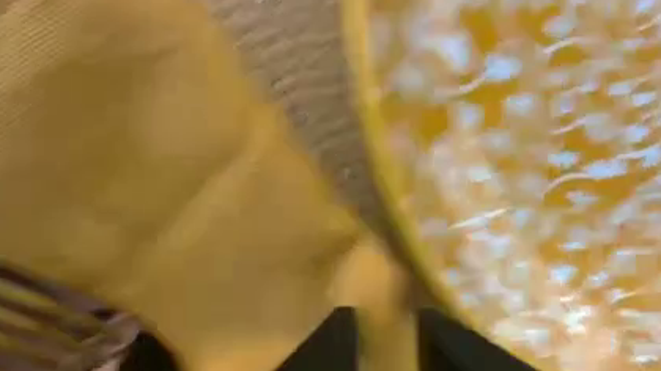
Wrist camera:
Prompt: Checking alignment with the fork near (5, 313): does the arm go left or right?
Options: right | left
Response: left

